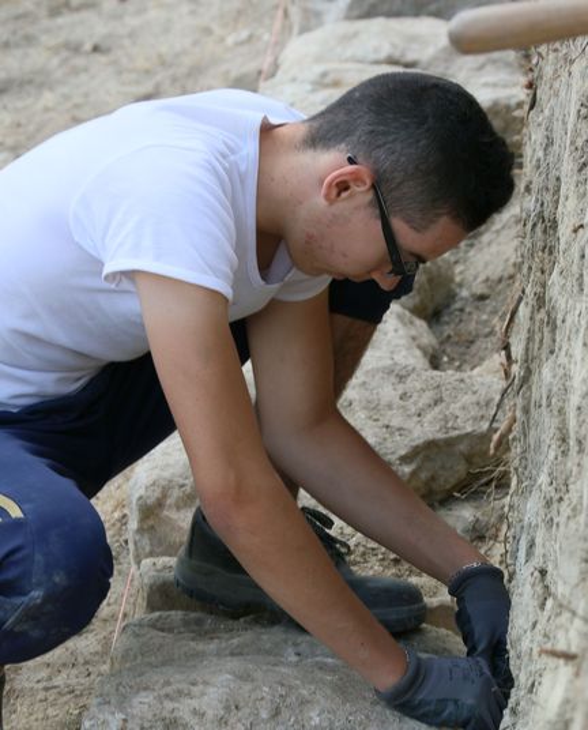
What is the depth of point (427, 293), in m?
4.46
